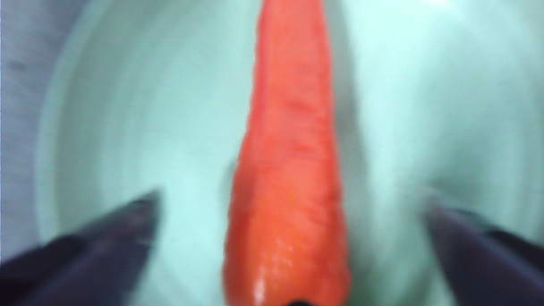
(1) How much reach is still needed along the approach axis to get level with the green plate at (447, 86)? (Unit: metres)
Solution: 0.030 metres.
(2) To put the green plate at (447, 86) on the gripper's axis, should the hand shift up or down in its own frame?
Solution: Up.
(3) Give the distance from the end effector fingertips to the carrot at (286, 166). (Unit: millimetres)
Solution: 15 millimetres.
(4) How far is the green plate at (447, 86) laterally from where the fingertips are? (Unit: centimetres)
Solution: 5.8 centimetres right.
